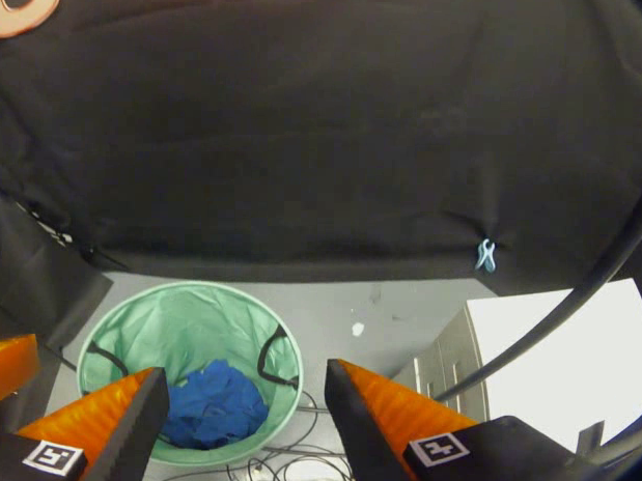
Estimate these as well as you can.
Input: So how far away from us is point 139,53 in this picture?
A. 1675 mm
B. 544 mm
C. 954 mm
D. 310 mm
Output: B.
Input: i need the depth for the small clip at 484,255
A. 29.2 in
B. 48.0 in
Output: B.
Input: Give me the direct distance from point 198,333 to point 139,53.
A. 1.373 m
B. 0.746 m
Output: B.
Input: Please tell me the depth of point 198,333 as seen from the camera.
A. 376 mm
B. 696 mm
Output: B.
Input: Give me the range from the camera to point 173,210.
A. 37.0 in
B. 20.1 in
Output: A.
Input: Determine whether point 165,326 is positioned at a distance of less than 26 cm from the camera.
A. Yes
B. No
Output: B.
